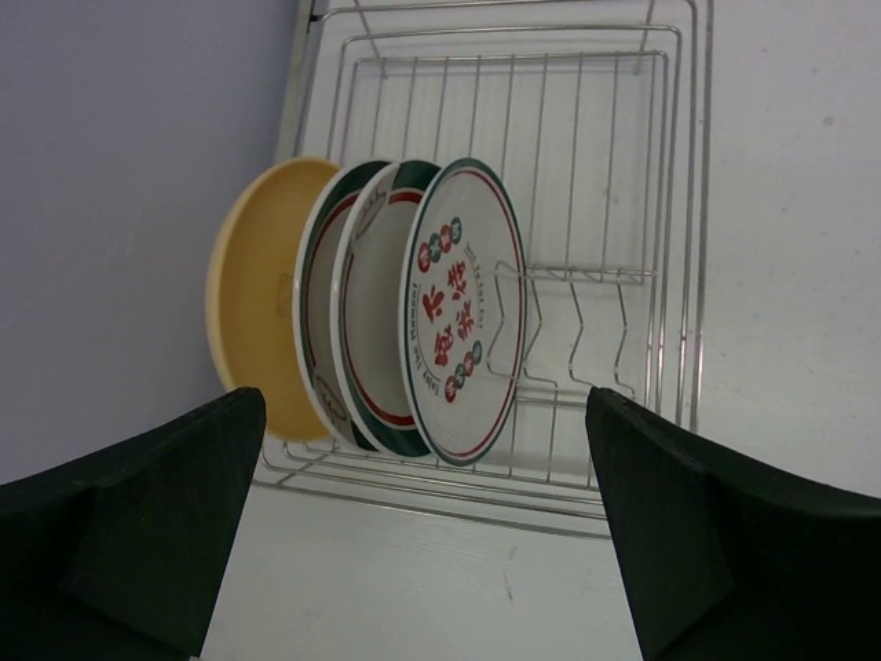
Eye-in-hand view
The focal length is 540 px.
The dish rack at pixel (592, 178), left or right of the fingertips, and how much? Report lengths in inches.
right by 5.3 inches
What forward distance along the approach axis separates the fingertips from the dish rack at pixel (592, 178)? Report lengths in inches.
12.5 inches
